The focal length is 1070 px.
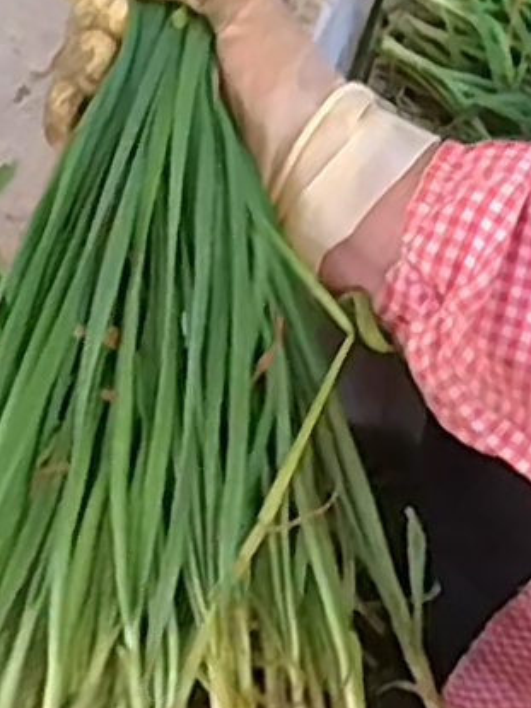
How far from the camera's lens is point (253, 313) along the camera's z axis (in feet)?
1.079

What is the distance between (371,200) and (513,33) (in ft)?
0.963

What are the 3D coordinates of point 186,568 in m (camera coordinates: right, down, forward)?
(-0.024, 0.067, 0.334)

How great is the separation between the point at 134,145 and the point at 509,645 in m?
0.244

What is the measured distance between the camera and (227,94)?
34.6 centimetres

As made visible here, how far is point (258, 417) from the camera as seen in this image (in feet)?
1.094

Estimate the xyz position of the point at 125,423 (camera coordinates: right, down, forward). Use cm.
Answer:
(-4.3, 2.1, 32.8)

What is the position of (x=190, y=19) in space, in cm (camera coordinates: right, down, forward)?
(-2.5, -11.0, 35.1)

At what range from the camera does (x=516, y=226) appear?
0.328 m

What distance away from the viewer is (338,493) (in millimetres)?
352

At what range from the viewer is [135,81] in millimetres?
342

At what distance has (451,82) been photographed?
59.0 cm

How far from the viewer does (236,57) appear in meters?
0.343

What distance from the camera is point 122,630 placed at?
0.335 meters
